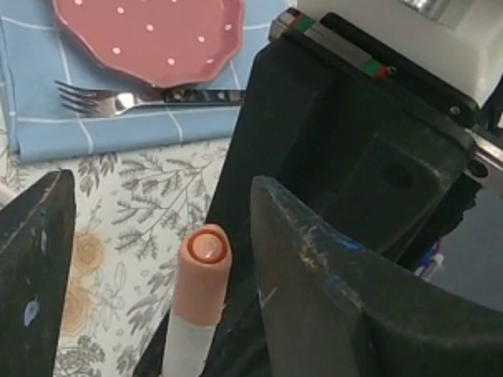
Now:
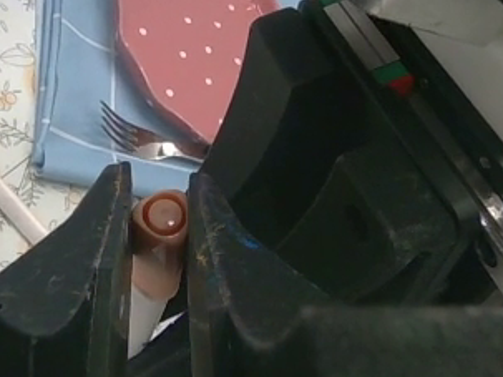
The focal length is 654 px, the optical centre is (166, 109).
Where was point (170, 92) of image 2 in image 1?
[116, 49]
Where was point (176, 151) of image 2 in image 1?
[136, 101]
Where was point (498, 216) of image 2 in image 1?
moved
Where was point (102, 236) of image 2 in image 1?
on the gripper
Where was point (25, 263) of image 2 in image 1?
on the gripper
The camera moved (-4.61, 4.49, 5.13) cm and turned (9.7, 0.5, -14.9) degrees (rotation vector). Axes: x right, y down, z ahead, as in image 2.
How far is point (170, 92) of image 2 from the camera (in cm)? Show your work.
In image 1: (116, 49)
Lens distortion: small
With the camera's turn undone = (116, 49) rotated by (-9.7, -0.5, 14.9) degrees = (113, 147)
Disparity in x = 113 - 170 = -57 px
Pixels from centre = 113 - 166 = -53 px
Depth = (focal length * move right - pixels from centre * move ahead) / disparity = (654 * (-4.61) - (-53) * 5.13) / (-57) = (-3014.94 - (-271.89)) / (-57) = -2743.05 / (-57) = 48.1 cm
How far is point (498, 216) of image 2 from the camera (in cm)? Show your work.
In image 1: it moved, so can't triangulate
Depth by eye: about 11.8 cm
